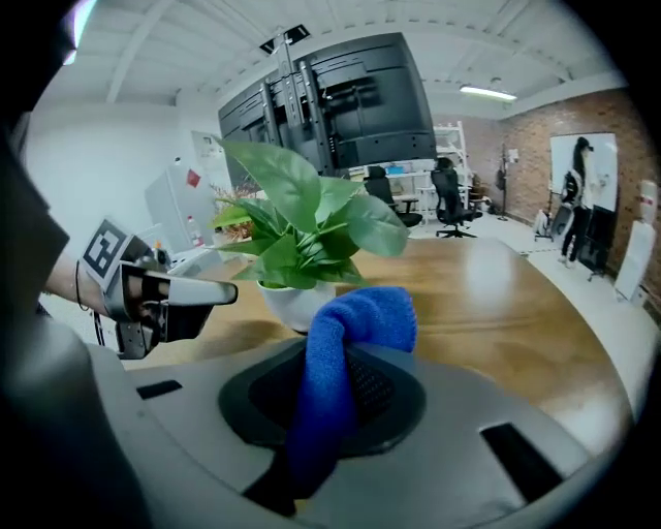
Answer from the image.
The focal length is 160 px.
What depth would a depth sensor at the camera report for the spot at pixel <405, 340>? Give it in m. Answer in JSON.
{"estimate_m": 0.101}
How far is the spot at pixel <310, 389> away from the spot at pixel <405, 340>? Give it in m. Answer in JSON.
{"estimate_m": 0.073}
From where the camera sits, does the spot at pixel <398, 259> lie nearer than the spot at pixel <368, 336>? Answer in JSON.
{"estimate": false}
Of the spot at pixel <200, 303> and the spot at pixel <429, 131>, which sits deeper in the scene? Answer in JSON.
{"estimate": "spot at pixel <429, 131>"}
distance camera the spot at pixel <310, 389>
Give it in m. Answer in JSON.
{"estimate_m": 0.072}
